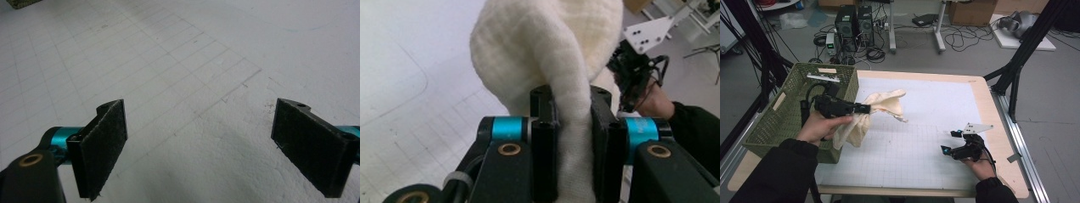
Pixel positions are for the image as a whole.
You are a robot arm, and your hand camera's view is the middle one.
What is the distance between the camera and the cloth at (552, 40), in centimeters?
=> 9.4
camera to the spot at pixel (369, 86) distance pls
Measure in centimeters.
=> 29.0
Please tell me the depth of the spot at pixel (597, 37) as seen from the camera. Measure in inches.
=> 4.5
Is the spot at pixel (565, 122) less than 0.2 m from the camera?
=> yes
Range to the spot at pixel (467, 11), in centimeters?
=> 45.4
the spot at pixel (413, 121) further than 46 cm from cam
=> no
